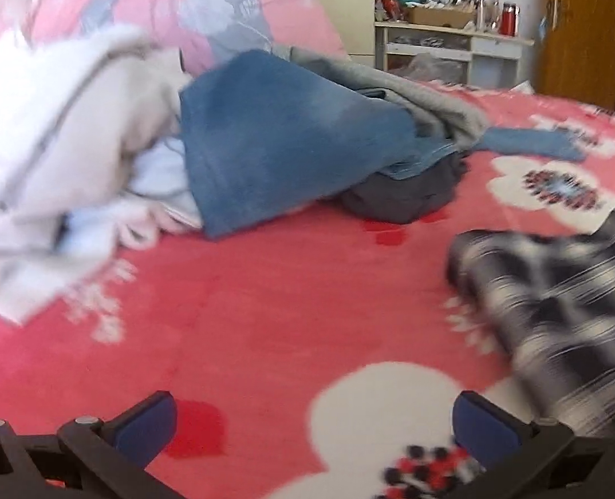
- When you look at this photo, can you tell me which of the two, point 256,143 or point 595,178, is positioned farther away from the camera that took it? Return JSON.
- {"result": "point 595,178"}
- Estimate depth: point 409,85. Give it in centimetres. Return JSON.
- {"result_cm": 53.4}
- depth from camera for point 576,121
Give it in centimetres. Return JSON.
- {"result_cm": 94.2}
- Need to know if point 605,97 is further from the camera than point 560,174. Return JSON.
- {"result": true}
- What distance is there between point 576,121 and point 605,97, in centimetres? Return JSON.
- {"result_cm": 171.1}
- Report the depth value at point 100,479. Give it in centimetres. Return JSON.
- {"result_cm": 6.4}
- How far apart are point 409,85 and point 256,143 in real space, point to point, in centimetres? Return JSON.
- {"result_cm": 24.3}
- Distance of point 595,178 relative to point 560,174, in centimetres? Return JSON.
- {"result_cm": 7.7}
